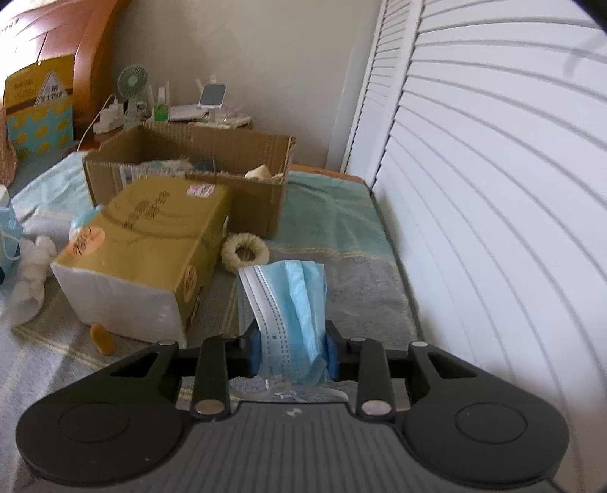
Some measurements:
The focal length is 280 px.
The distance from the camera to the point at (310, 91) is 31.8 inches.
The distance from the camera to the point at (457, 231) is 7.9 inches.
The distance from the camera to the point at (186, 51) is 27.9 inches.
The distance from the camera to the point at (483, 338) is 5.8 inches.
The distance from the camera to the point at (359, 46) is 26.8 inches.
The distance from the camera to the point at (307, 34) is 26.9 inches.
